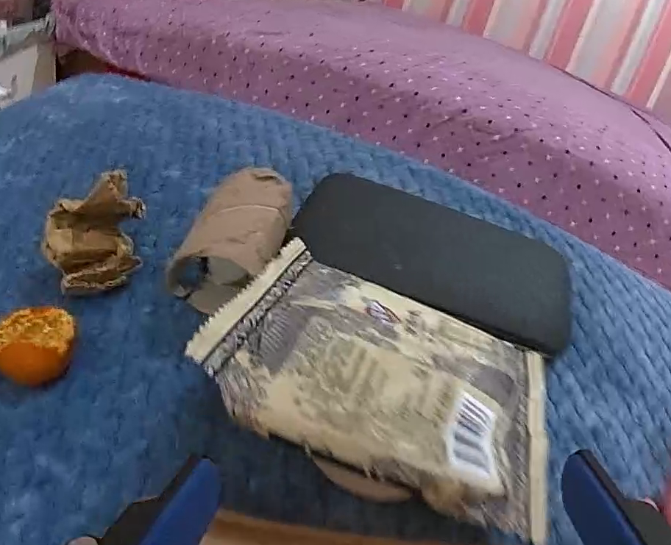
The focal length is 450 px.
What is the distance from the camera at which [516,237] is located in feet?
0.821

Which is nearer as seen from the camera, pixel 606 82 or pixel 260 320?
pixel 260 320

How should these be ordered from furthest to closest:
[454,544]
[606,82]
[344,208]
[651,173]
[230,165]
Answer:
[606,82]
[651,173]
[230,165]
[344,208]
[454,544]

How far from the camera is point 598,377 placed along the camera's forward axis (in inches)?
8.08

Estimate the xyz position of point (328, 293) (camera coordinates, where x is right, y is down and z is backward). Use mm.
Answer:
(-3, 8, -175)

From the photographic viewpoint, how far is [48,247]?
0.182m

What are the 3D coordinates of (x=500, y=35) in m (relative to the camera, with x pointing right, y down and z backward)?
(0.926, -1.444, -2.314)

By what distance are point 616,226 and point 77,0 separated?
1.597 meters

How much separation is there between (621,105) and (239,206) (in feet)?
6.515

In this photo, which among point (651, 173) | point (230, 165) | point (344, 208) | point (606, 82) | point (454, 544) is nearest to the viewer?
point (454, 544)

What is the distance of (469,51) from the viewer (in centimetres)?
131.1

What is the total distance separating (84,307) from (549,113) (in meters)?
0.877

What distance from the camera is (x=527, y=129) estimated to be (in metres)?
0.751

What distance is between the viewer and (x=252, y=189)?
19.5cm

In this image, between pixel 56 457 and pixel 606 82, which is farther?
pixel 606 82

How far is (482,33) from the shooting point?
7.740 feet

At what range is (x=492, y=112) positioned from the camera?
2.541ft

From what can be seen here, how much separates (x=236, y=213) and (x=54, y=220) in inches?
3.70

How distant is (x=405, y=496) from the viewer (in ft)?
0.467

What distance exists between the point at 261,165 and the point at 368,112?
0.620 m

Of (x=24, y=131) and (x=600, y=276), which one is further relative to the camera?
(x=24, y=131)

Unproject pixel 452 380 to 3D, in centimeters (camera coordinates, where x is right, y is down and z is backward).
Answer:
(4.0, 3.7, -14.8)

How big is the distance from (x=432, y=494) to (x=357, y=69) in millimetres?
854
